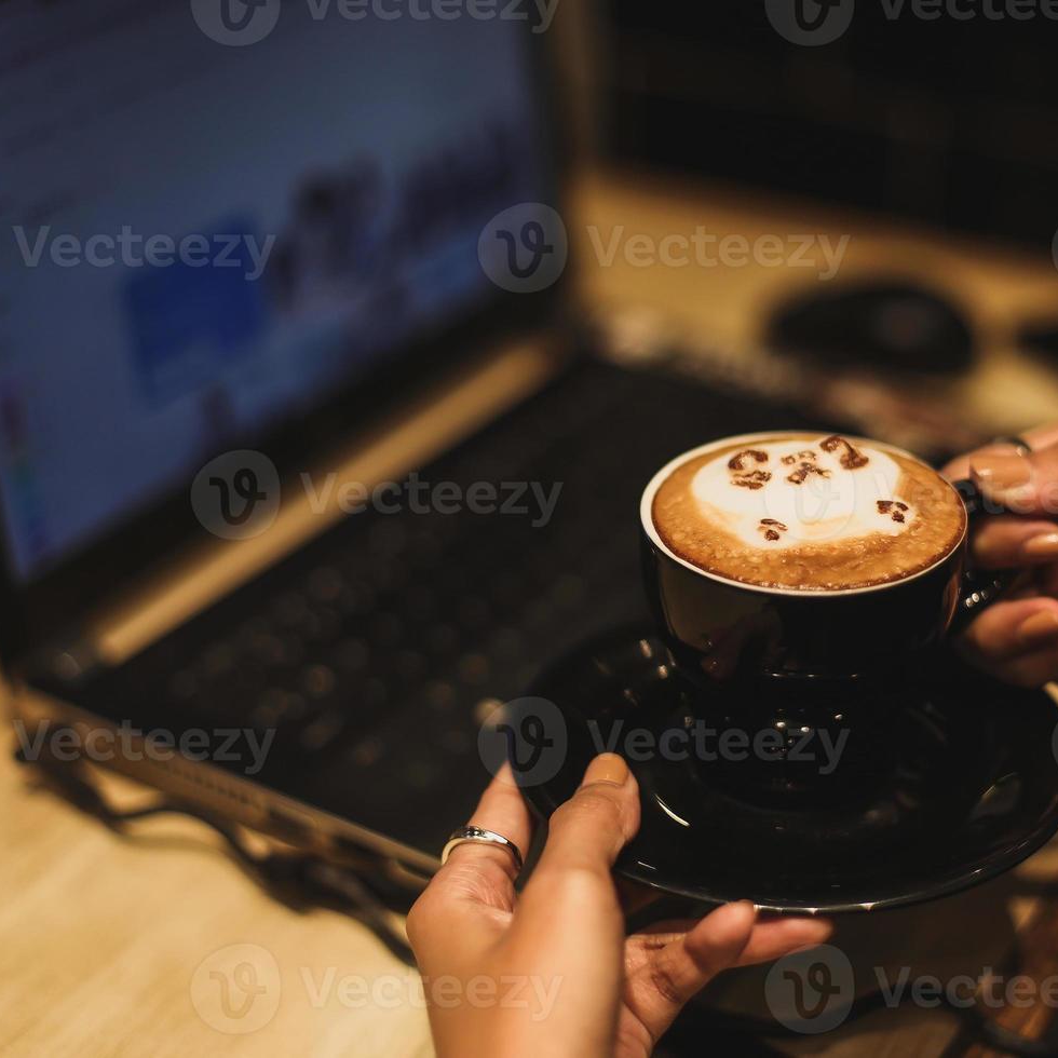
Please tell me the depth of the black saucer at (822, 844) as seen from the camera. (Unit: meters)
0.571 meters

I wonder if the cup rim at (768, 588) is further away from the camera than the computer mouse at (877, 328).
No

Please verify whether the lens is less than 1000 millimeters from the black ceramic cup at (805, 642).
Yes

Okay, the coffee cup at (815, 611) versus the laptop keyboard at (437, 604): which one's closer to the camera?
The coffee cup

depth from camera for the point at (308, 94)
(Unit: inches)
29.6 inches

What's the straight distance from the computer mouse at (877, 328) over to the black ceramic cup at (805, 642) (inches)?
15.3 inches

